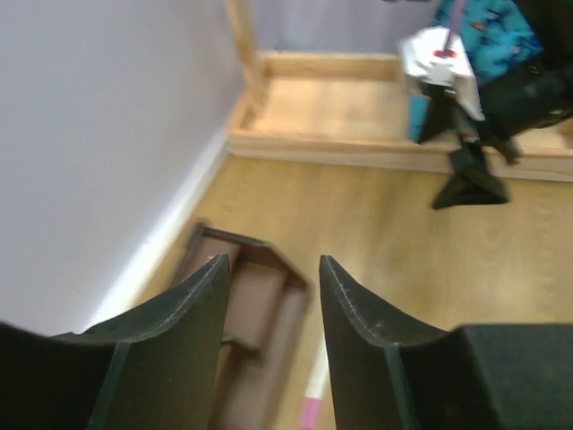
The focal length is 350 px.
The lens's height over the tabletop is 44.7 cm.
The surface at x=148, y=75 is 14.9 cm above the tabletop.
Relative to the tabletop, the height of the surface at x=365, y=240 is 0.0 cm.
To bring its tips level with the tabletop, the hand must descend 31.1 cm.
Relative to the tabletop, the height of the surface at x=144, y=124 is 10.1 cm.
